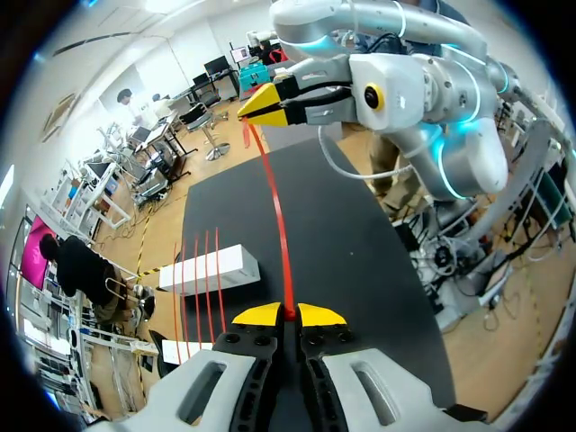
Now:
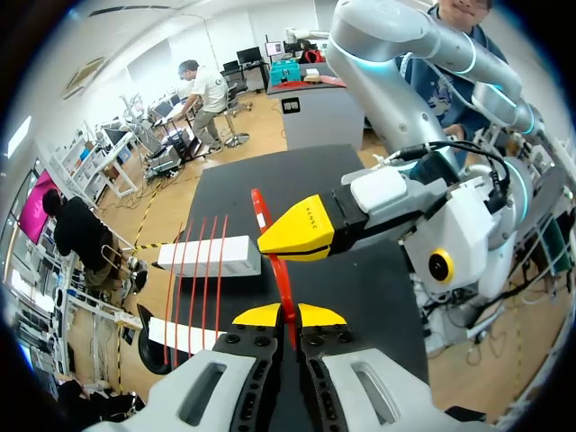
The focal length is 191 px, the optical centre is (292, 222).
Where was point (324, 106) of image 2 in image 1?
hidden
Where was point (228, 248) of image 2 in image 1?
[223, 260]
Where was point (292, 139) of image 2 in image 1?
[273, 141]
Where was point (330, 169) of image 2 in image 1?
[313, 165]
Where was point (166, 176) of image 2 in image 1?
[156, 200]
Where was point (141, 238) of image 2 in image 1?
[142, 264]
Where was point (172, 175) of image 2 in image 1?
[161, 197]
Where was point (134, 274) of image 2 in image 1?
[142, 301]
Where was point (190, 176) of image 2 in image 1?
[179, 195]
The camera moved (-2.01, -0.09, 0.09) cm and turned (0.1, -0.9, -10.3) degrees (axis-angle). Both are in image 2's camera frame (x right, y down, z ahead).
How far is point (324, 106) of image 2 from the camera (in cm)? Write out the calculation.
Match in image 1: hidden, so can't triangulate
Estimated depth ~ 148.5 cm
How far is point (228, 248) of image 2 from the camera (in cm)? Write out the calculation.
Match in image 1: (223, 260)
Lens distortion: small
Corrected for the turn = (223, 260) rotated by (-0.1, 0.9, 10.3) degrees = (221, 248)
Shift in x = 221 - 228 = -7 px, too small to triangulate
Estimated depth ~ 42.5 cm
